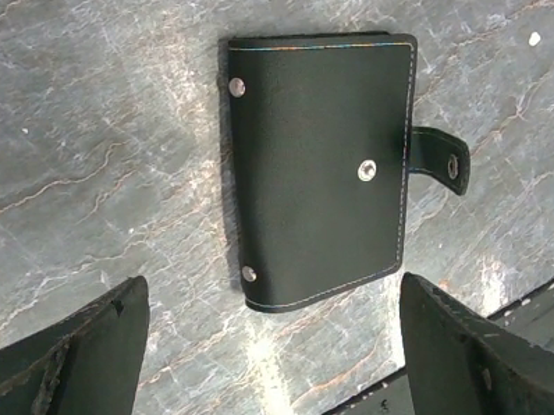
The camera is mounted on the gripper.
Question: Left or right of the gripper: the black card holder located at <325, 141>?
Answer: Right.

Question: If the gripper moves 0.14 meters in the direction it points, is it still short of the black card holder located at <325, 141>, or not? Write 1 for yes and 0 for no.
Answer: 0

